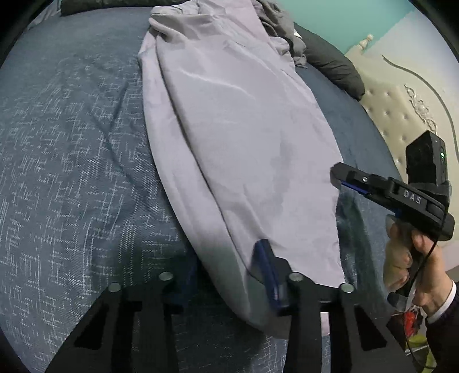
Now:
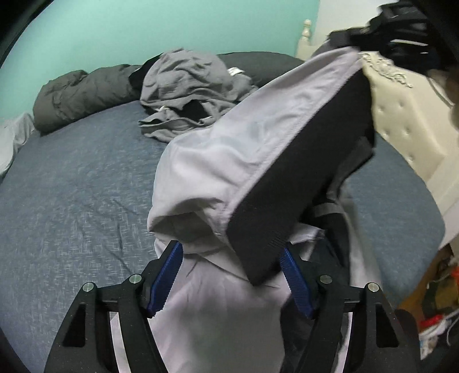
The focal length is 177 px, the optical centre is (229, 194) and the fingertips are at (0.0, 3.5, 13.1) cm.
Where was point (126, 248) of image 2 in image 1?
[123, 120]
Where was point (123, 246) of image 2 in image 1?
[119, 116]
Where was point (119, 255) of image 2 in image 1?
[107, 128]
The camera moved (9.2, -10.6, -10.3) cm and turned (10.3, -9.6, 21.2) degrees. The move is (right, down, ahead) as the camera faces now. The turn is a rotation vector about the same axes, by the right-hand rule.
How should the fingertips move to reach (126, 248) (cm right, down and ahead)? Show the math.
Match in image 1: (123, 120)
Lens distortion: too large to triangulate
Depth ≈ 27.1 cm
Right of the camera ≈ -18.8 cm
Down from the camera ≈ 9.9 cm
Offset = (right, down, depth) - fingertips = (-18.8, 9.9, 27.1) - (0.0, 3.5, 13.1) = (-18.8, 6.4, 14.0) cm
Would closing now pinch that exact spot? no
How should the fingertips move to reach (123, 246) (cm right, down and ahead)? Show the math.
Match in image 1: (119, 116)
Lens distortion: too large to triangulate
Depth ≈ 27.2 cm
Right of the camera ≈ -19.5 cm
Down from the camera ≈ 9.5 cm
Offset = (right, down, depth) - fingertips = (-19.5, 9.5, 27.2) - (0.0, 3.5, 13.1) = (-19.5, 6.0, 14.1) cm
Would closing now pinch that exact spot? no
